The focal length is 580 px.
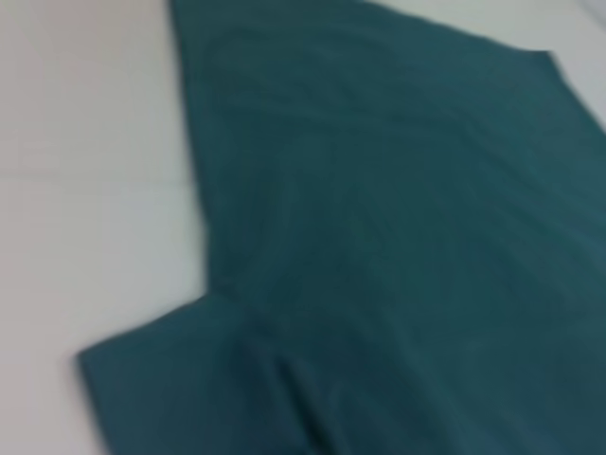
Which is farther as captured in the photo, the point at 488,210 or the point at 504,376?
the point at 488,210

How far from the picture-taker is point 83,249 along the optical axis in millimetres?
307

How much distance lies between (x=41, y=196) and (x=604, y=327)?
0.376 metres

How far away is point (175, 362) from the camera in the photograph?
0.279m

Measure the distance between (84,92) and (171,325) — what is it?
0.622 ft

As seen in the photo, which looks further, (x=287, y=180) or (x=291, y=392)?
(x=287, y=180)

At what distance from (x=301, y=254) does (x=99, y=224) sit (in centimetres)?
11.9

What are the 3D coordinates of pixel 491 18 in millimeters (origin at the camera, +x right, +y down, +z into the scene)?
(270, -293, 805)

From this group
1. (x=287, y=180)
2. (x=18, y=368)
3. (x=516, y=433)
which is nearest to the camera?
(x=18, y=368)

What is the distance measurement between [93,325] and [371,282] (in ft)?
0.550

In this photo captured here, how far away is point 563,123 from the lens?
2.084 ft

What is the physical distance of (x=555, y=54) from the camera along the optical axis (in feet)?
2.594

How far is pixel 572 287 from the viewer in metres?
0.430

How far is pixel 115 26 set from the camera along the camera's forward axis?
45.8cm

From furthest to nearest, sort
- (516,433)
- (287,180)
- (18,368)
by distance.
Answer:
(287,180)
(516,433)
(18,368)

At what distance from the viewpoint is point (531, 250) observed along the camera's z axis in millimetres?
447

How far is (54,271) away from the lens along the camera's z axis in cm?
29.1

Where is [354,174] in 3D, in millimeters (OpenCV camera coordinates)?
(44, -42, 438)

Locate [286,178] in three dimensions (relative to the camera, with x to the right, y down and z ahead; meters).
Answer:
(-0.007, -0.036, 0.404)

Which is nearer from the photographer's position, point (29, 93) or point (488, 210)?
point (29, 93)

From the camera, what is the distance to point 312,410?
0.286 m

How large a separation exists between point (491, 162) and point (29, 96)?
380mm

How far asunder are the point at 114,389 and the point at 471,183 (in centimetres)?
34.2
